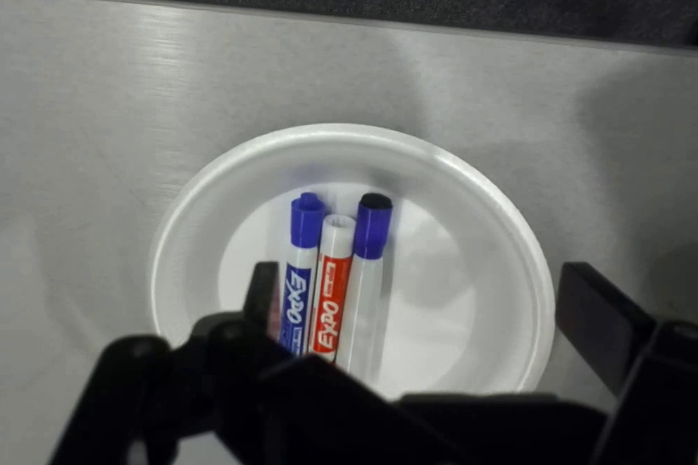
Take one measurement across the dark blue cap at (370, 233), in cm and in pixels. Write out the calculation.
Physical size ≈ 3.6 cm
Edge pixels: (367, 259), (377, 193)
Apparent size = √((377 - 367)² + (259 - 193)²) = 67 px
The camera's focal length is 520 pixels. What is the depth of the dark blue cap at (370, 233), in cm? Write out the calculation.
Distance from the camera = focal length × physical size / apparent size = 520 × 3.6 / 67 = 27.9 cm
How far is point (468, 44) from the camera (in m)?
0.24
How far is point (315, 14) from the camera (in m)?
0.25
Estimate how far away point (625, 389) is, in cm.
9.1
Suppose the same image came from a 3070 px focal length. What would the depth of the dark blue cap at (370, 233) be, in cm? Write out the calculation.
Distance from the camera = focal length × physical size / apparent size = 3070 × 3.6 / 67 = 165.0 cm
